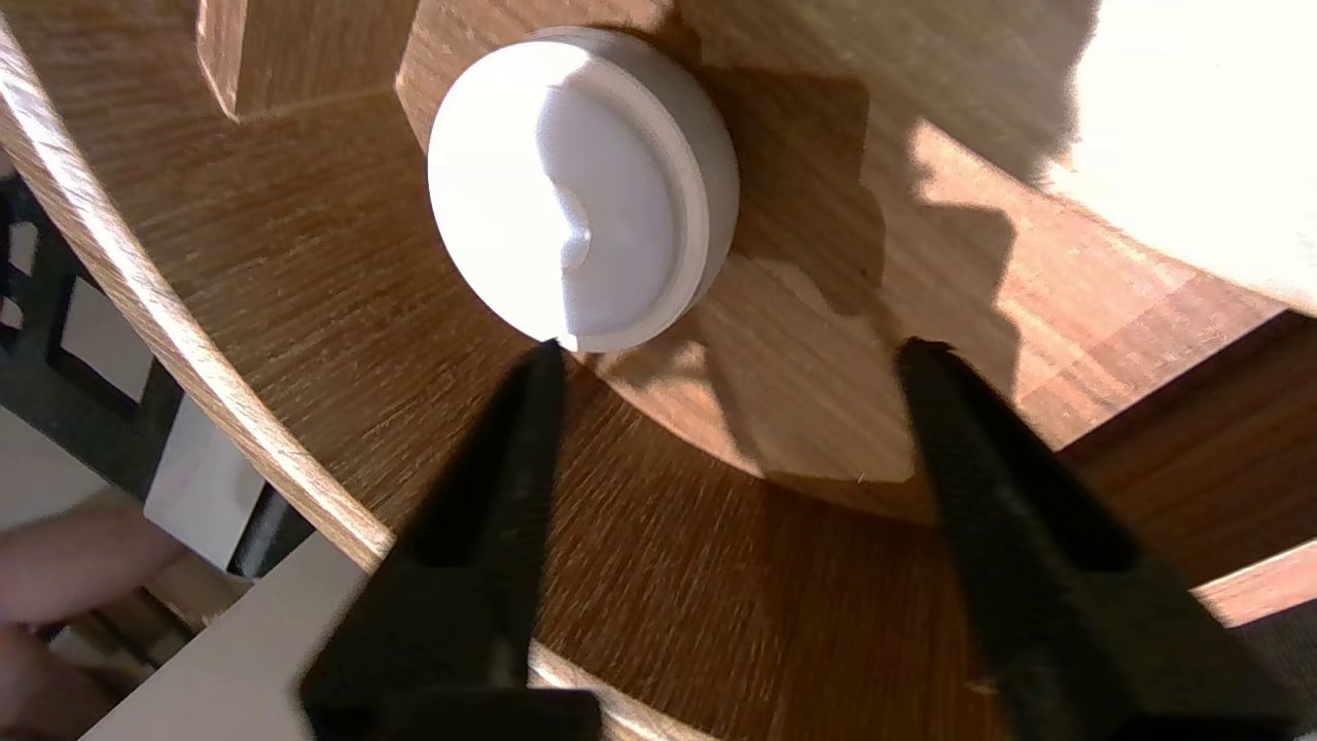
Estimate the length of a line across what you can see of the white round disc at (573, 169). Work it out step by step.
Actual size ≈ 7.4 cm
Edges: (495, 49), (674, 323)
Size in the image = √((674 − 495)² + (323 − 49)²) = 327 px
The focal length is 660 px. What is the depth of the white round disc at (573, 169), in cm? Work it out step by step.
Depth = focal length × actual size / size in the image = 660 × 7.4 / 327 = 14.9 cm
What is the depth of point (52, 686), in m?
0.733
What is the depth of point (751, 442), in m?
0.240
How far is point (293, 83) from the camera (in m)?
0.183
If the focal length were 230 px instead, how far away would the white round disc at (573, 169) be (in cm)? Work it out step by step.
Depth = focal length × actual size / size in the image = 230 × 7.4 / 327 = 5.2 cm
